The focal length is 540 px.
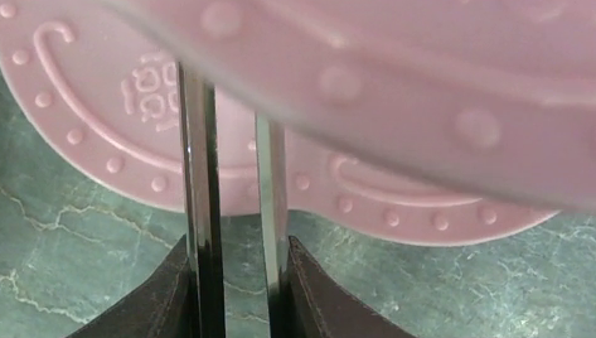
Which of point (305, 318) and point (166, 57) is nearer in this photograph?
point (305, 318)

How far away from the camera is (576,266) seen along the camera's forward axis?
0.569 feet

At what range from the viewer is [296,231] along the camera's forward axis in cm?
16.5

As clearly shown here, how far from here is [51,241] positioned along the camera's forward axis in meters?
0.159

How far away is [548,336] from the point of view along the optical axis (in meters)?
0.176

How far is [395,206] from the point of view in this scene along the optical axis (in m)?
0.146

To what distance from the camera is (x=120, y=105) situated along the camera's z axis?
0.142 m

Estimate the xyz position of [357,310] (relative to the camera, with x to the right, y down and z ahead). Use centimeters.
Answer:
(1.0, 2.4, 9.4)

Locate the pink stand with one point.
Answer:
[473, 20]

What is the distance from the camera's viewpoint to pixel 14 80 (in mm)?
133

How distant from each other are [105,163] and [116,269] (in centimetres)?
4.2

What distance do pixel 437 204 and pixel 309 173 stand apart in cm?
3.5

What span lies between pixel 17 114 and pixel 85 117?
0.032 metres

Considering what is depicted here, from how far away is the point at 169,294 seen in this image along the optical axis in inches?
3.94

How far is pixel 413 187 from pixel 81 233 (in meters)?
0.098

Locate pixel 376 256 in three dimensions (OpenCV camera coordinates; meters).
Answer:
(0.023, 0.027, 0.168)

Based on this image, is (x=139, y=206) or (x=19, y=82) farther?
(x=139, y=206)

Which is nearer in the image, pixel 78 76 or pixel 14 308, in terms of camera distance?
pixel 78 76
